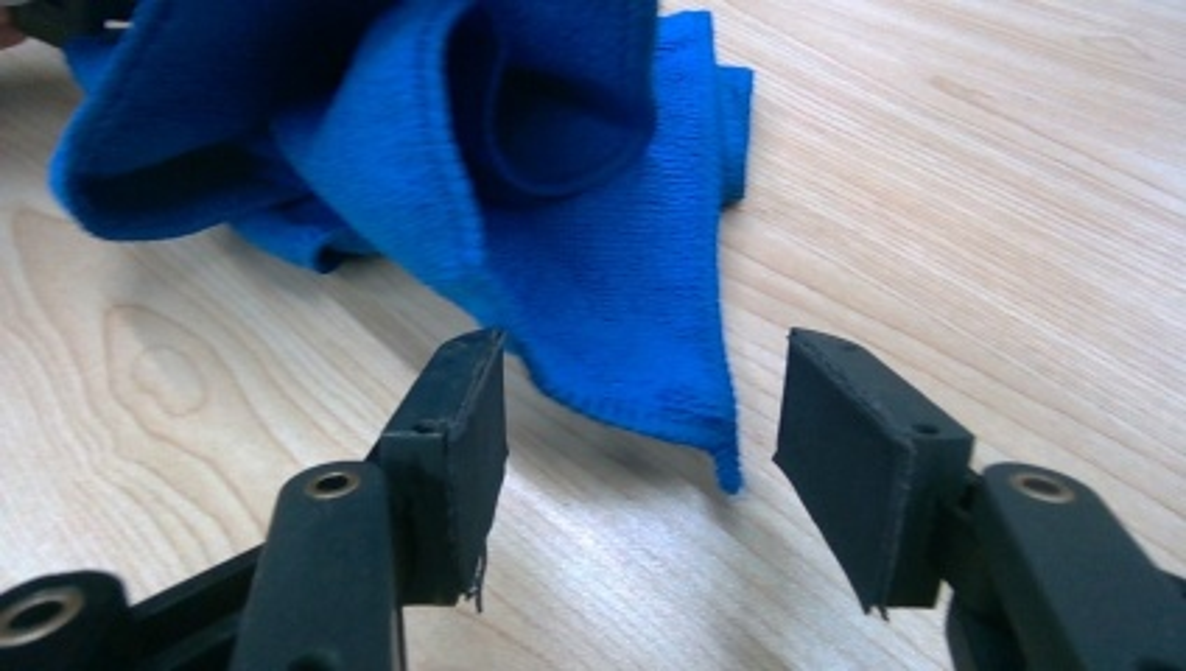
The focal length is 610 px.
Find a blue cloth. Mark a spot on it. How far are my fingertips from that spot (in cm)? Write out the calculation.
Where the fingertips would meet: pixel (639, 370), depth: about 11.2 cm
Blue cloth: pixel (530, 149), depth: about 15.4 cm
Ahead = object depth - fingertip depth = 15.4 - 11.2 = 4.2 cm
Right of the fingertips: about -2.4 cm
Down from the fingertips: about -5.3 cm
Straight-line distance = sqrt(ahead^2 + right^2 + down^2) = sqrt(4.2^2 + (-2.4)^2 + (-5.3)^2) = 7.2 cm
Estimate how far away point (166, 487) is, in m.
0.130
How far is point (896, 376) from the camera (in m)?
0.082
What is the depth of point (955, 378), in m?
0.139
